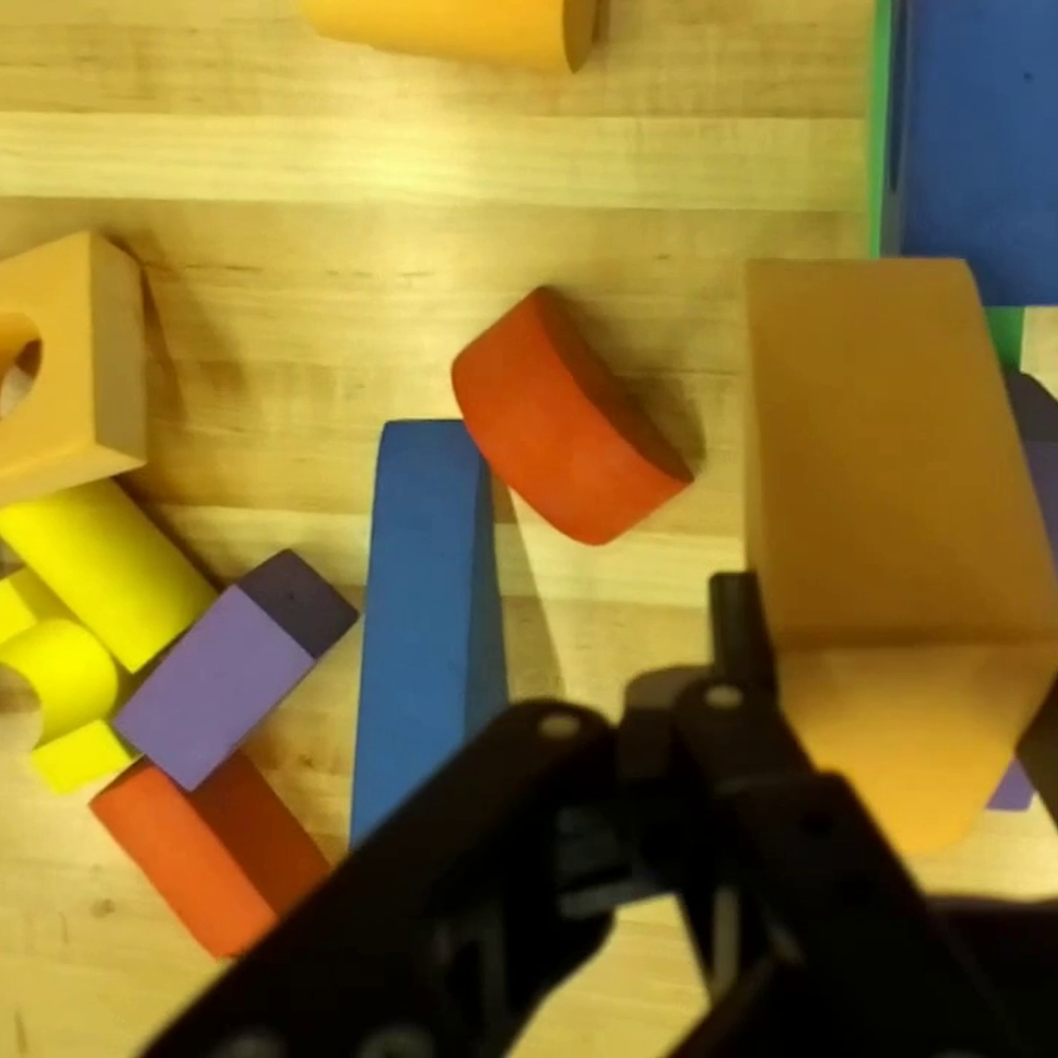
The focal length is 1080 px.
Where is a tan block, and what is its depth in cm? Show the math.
Pixel: (60, 296)
Edge pixels: (22, 256), (22, 500)
Size in pixels = 500 - 256 = 244 px
True size ≈ 7.7 cm
Depth = focal length × true size / size in pixels = 1080 × 7.7 / 244 = 34.1 cm
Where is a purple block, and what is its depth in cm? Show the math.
Pixel: (224, 678)
Edge pixels: (149, 757), (318, 577)
Size in pixels = √((318 - 149)² + (757 - 577)²) = 247 px
True size ≈ 8.4 cm
Depth = focal length × true size / size in pixels = 1080 × 8.4 / 247 = 36.7 cm
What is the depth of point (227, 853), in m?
0.382
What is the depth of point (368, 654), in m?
0.348
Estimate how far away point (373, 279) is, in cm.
34.9
